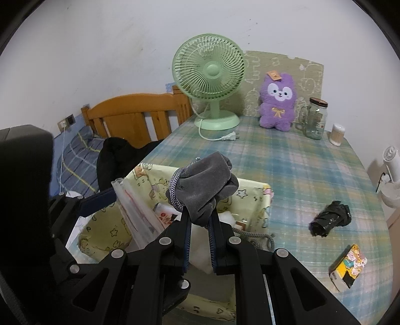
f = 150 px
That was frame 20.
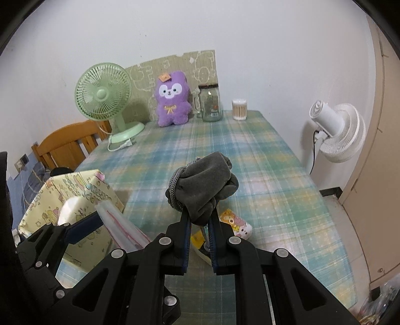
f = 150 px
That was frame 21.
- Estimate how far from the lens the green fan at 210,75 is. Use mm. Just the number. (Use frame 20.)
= 358
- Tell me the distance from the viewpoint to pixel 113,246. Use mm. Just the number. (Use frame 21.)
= 209
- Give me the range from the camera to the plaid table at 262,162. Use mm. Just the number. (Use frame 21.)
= 326
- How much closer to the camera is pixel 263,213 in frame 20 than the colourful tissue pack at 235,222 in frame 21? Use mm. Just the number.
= 53
